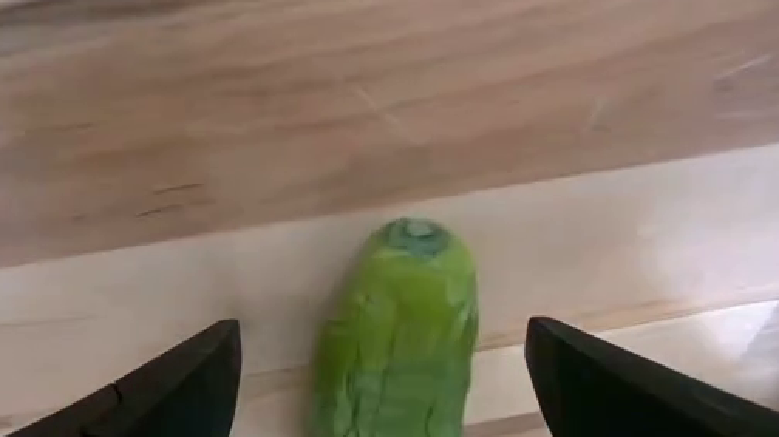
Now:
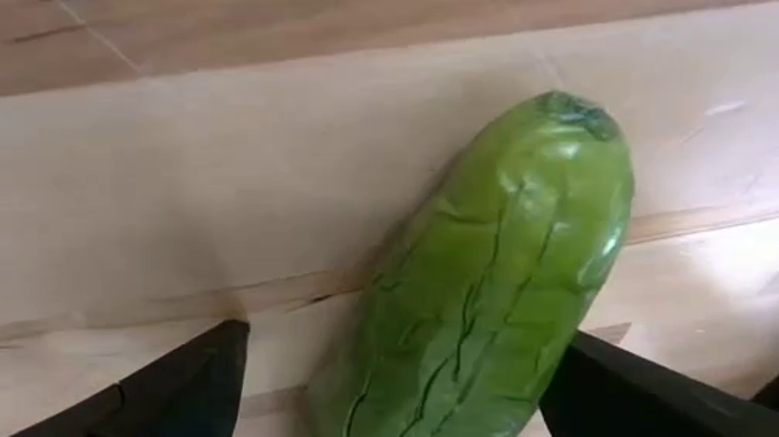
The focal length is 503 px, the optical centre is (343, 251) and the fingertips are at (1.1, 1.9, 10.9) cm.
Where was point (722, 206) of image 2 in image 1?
[677, 299]
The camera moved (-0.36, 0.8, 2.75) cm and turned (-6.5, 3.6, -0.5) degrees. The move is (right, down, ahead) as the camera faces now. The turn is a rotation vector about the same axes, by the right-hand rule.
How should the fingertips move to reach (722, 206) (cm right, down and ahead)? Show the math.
Same point in image 1: (677, 299)
Lens distortion: small
Corrected for the turn = (677, 299) rotated by (6.5, -3.6, 0.5) degrees = (632, 244)
Shift in x = 632 - 722 = -90 px
Pixels from centre = 632 - 343 = 289 px
Depth = (focal length * move right - pixels from centre * move ahead) / shift = (503 * (-0.36) - 289 * 2.75) / (-90) = (-181.08 - 794.75) / (-90) = -975.83 / (-90) = 10.8 cm
Right of the camera = (x - centre x) * depth / focal length = (722 - 343) * 10.8 / 503 = 8.1 cm
Down from the camera = (y - centre y) * depth / focal length = (206 - 251) * 10.8 / 503 = -1.0 cm
Offset = (right, down, depth) - fingertips = (8.1, -1.0, 10.8) - (1.1, 1.9, 10.9) = (7.0, -2.9, -0.1) cm
Would closing now pinch that exact spot? no
